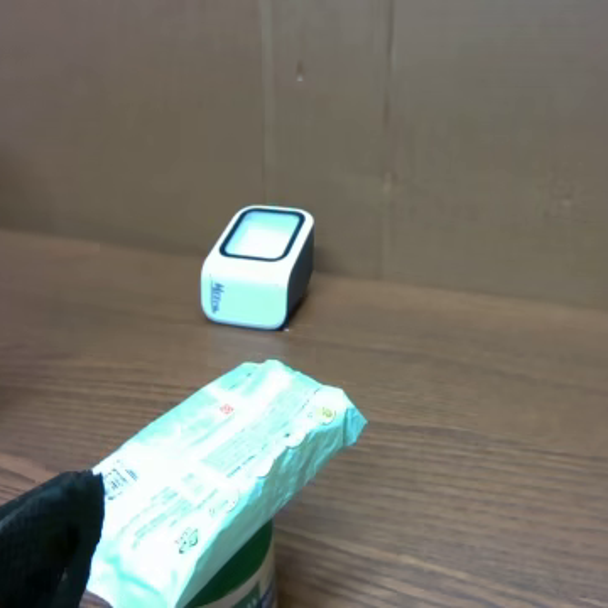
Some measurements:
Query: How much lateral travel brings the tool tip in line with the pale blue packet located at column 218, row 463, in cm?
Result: left: 5.5 centimeters
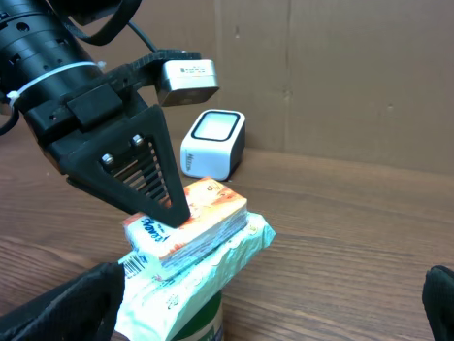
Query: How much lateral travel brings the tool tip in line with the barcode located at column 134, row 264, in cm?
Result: left: 8.9 centimeters
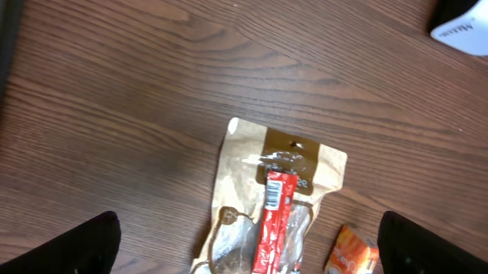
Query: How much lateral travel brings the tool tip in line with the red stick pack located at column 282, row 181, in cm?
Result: right: 4.0 centimeters
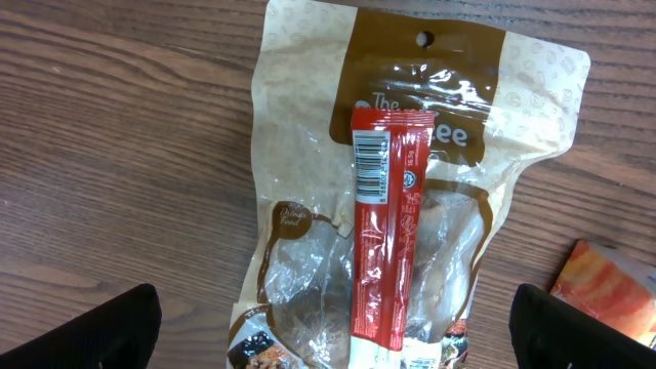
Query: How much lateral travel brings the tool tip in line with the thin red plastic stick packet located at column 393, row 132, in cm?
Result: right: 2.7 centimeters
